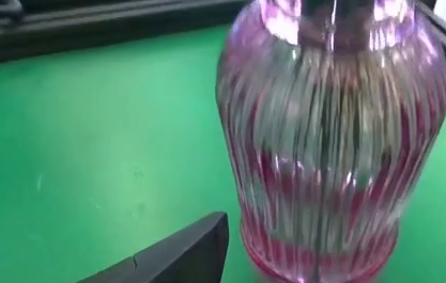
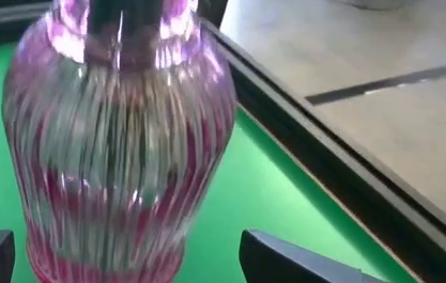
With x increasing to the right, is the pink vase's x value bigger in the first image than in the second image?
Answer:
Yes.
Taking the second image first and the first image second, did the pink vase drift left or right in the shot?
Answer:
Right.
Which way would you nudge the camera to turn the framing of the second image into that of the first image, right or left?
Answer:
Left.
